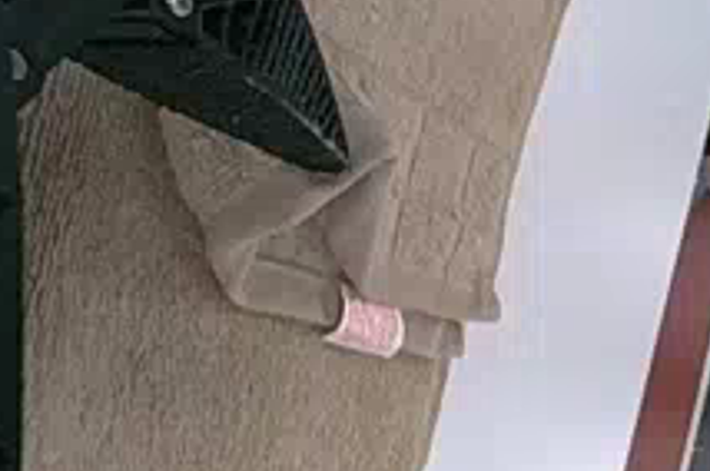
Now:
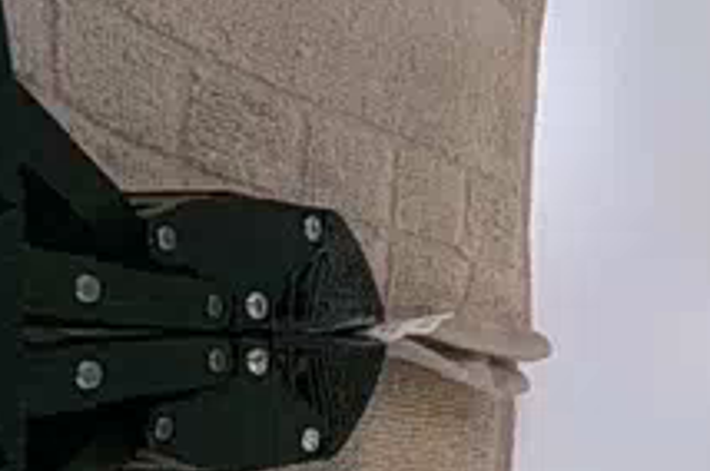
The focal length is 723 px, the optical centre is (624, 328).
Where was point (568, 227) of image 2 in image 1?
[534, 180]
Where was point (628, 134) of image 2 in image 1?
[604, 99]
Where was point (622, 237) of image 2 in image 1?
[574, 193]
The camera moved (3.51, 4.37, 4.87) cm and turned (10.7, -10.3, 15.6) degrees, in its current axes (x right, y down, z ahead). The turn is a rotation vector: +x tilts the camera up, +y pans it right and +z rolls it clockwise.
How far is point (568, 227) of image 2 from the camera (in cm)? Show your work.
Match in image 1: (534, 180)
Lens distortion: small
With the camera's turn undone = (534, 180) rotated by (-10.7, 10.3, -15.6) degrees = (646, 328)
Parallax in y = 328 - 227 = 101 px
Pixels from centre = 328 - 328 = 0 px
Depth = (focal length · move down - pixels from centre · move ahead) / parallax = (723 · 4.37 - 0 · 4.87) / 101 = (3159.51 - 0) / 101 = 3159.51 / 101 = 31.3 cm
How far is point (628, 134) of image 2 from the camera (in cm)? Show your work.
Match in image 1: (604, 99)
Lens distortion: small
With the camera's turn undone = (604, 99) rotated by (-10.7, 10.3, -15.6) degrees = (691, 235)
Parallax in y = 235 - 134 = 101 px
Pixels from centre = 235 - 328 = -93 px
Depth = (focal length · move down - pixels from centre · move ahead) / parallax = (723 · 4.37 - (-93) · 4.87) / 101 = (3159.51 - (-452.91)) / 101 = 3612.42 / 101 = 35.8 cm
